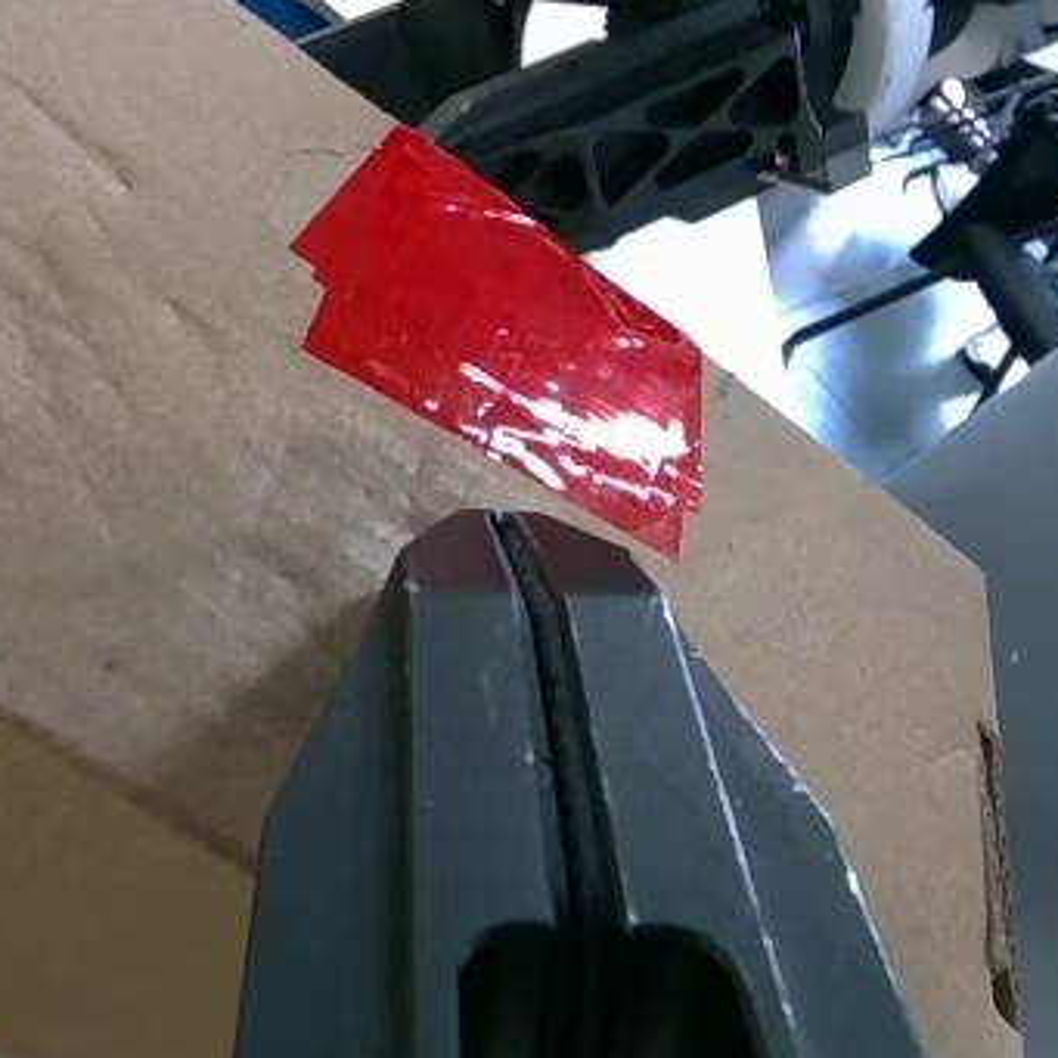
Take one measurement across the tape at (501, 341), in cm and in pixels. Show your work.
True size ≈ 4.9 cm
Edges: (318, 211), (702, 485)
Size in pixels = √((702 - 318)² + (485 - 211)²) = 472 px
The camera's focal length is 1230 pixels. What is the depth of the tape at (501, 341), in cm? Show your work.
Distance from the camera = focal length × true size / size in pixels = 1230 × 4.9 / 472 = 12.8 cm
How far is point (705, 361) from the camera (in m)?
0.145
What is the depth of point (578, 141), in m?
0.159
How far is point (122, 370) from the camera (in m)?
0.101
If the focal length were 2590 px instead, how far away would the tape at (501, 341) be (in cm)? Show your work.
Distance from the camera = focal length × true size / size in pixels = 2590 × 4.9 / 472 = 26.9 cm
